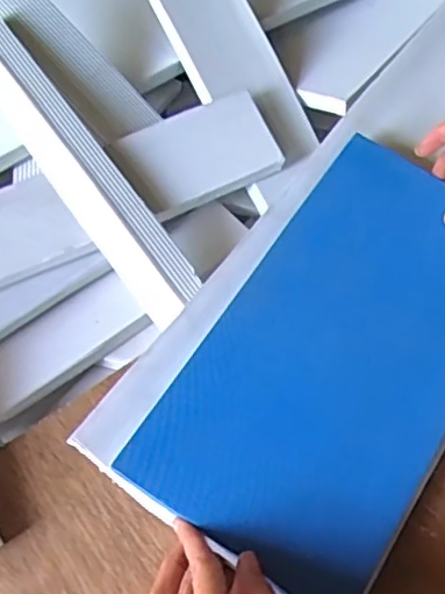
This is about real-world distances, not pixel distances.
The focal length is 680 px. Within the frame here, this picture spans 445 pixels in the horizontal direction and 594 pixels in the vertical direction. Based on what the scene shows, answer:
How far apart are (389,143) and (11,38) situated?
29.0cm

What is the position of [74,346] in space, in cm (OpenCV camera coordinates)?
(-10.0, 3.4, 45.9)

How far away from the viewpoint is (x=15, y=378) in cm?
44.9

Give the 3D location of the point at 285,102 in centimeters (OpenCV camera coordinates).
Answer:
(4.9, -15.2, 53.2)

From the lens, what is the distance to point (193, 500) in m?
0.380

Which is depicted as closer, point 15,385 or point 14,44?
point 15,385

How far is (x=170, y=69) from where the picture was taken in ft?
1.797

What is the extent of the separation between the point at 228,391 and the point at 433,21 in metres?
0.377

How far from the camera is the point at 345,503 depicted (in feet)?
1.297

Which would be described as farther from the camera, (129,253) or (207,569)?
(129,253)

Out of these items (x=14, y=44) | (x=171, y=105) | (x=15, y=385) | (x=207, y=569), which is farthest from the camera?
(x=171, y=105)

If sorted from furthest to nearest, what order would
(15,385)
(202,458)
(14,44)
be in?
(14,44) > (15,385) > (202,458)

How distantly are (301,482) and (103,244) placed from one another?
0.671 feet

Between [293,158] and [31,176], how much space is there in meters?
0.192

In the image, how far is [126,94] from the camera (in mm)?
512

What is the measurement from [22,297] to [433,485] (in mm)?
290

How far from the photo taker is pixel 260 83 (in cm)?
53.1

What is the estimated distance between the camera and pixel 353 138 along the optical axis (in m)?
0.479

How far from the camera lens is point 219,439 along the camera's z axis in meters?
0.402

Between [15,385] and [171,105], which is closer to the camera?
[15,385]

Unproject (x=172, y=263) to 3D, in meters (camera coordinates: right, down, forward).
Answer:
(-0.034, -0.023, 0.458)

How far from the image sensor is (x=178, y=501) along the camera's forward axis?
1.245 ft

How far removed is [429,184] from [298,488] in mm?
230
